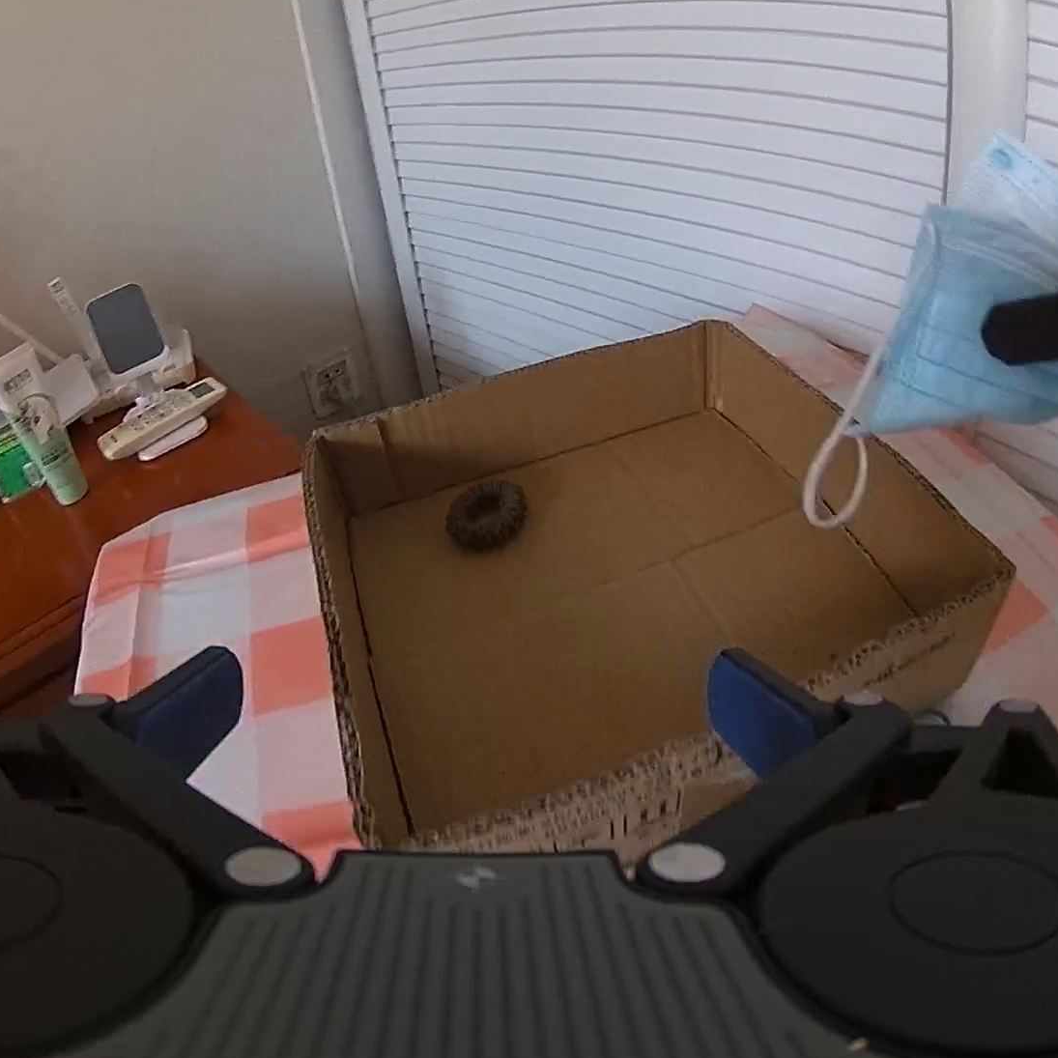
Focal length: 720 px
Does the mask fall inside the right half of the frame?
Yes.
As a shutter curtain closes across the frame starting from the right, which is hidden last, the mask or the brown hair scrunchie?
The brown hair scrunchie.
Sweeping upward from the bottom border of the picture, would the mask be reached after the brown hair scrunchie?
Yes.
Working up from the photo's lower edge, would the mask be met sooner than the brown hair scrunchie?
No.
